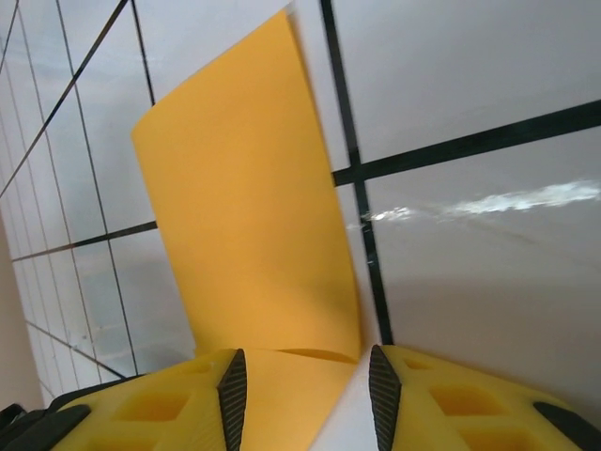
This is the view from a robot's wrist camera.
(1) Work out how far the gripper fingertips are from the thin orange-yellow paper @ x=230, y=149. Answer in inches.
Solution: 2.9 inches.
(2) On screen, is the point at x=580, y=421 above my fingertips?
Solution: No.
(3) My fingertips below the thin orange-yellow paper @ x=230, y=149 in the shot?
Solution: Yes.
